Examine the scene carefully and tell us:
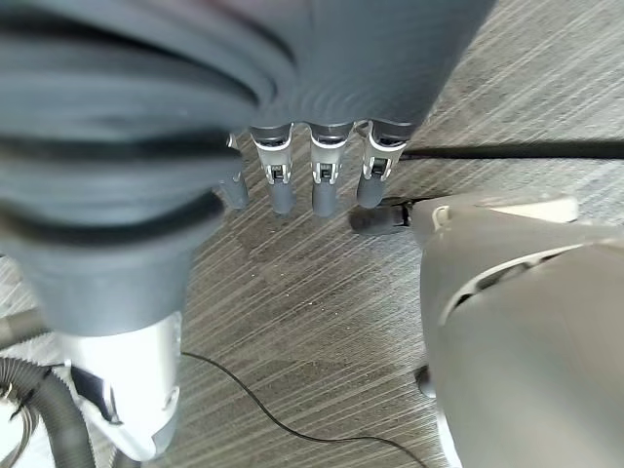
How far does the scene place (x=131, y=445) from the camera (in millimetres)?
78

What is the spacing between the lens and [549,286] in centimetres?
14.0

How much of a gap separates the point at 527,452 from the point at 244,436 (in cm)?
76.6

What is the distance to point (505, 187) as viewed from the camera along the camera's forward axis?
1.799 feet

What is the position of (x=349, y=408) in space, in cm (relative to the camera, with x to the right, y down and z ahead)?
(11.5, 34.2, 67.0)

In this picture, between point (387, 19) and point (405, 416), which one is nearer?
point (387, 19)

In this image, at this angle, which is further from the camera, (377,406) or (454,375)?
(377,406)

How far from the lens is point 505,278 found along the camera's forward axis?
0.537ft

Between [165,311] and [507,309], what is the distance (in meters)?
0.15

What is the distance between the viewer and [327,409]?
0.68 metres

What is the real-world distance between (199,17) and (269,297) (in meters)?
0.64

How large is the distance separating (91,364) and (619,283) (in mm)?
178

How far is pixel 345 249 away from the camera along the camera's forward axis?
0.61m

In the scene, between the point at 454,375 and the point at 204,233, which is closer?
the point at 204,233

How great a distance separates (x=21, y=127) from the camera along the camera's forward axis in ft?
0.13

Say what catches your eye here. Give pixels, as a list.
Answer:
- floor (312, 322)

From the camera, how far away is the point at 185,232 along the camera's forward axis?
0.06 m

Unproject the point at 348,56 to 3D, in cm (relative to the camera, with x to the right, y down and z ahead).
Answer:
(1.2, -4.3, 6.8)
